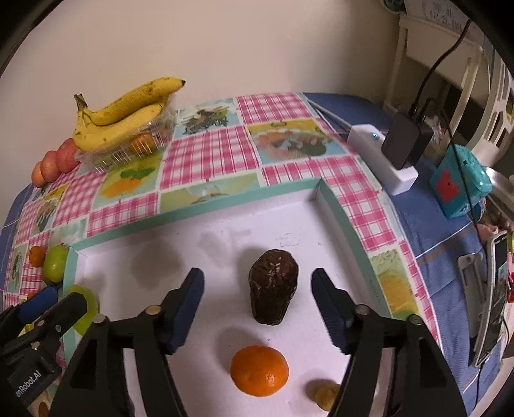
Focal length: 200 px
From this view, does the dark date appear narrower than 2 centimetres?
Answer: no
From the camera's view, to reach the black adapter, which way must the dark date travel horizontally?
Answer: right
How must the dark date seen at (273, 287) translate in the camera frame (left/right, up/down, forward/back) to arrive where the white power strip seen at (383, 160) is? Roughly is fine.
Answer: 15 centimetres to the right; 12 centimetres up; 7 centimetres forward
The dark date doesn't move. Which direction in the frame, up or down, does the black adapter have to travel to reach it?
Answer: down
